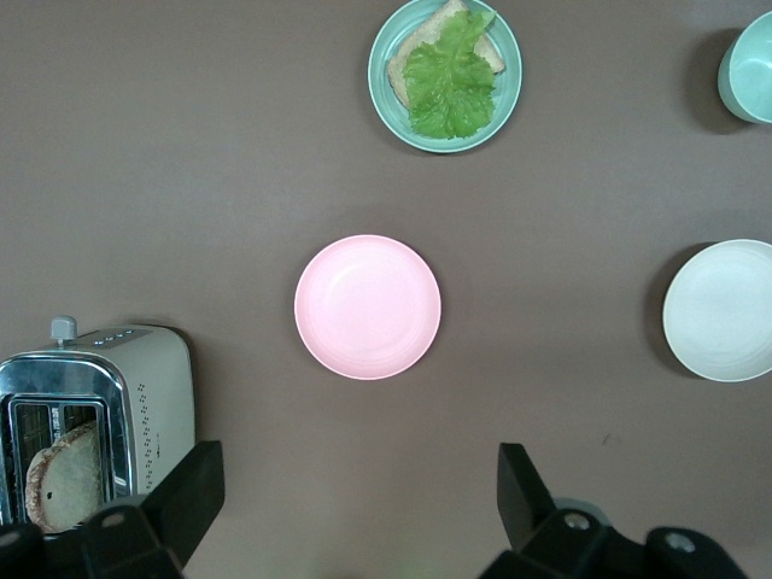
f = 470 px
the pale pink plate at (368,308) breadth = 199 millimetres
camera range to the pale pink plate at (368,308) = 653 millimetres
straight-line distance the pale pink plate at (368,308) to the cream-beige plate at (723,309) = 489 millimetres
